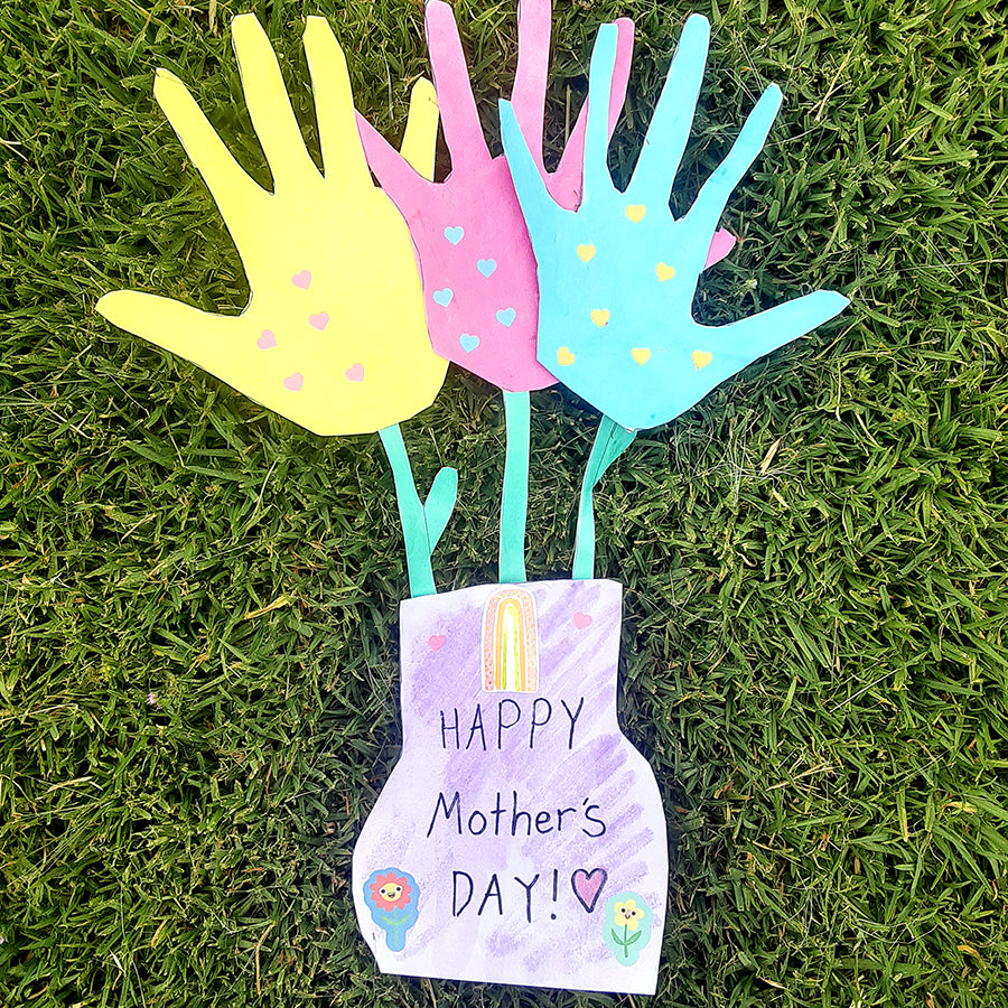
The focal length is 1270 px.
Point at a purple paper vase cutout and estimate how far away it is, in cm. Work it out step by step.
Position in the image: (518, 799)
Edges: (504, 587), (528, 983)
Size in the image = sqrt((528 - 504)^2 + (983 - 587)^2) = 397 px
Actual size ≈ 16.2 cm
Depth = focal length * actual size / size in the image = 1270 * 16.2 / 397 = 51.8 cm
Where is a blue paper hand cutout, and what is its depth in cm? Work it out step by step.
Position in the image: (645, 257)
Edges: (612, 25), (652, 425)
Size in the image = sqrt((652 - 612)^2 + (425 - 25)^2) = 402 px
Actual size ≈ 16.2 cm
Depth = focal length * actual size / size in the image = 1270 * 16.2 / 402 = 51.2 cm
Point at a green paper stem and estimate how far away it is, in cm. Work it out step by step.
Position in the image: (515, 488)
Edges: (511, 582), (518, 392)
Size in the image = sqrt((518 - 511)^2 + (582 - 392)^2) = 190 px
Actual size ≈ 7.9 cm
Depth = focal length * actual size / size in the image = 1270 * 7.9 / 190 = 52.8 cm
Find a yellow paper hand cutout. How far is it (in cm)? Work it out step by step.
Position in the image: (306, 253)
Edges: (252, 15), (336, 431)
Size in the image = sqrt((336 - 252)^2 + (431 - 15)^2) = 424 px
Actual size ≈ 17.2 cm
Depth = focal length * actual size / size in the image = 1270 * 17.2 / 424 = 51.5 cm
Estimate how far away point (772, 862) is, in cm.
53.9
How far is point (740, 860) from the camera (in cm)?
54.0
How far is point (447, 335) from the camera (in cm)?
52.4
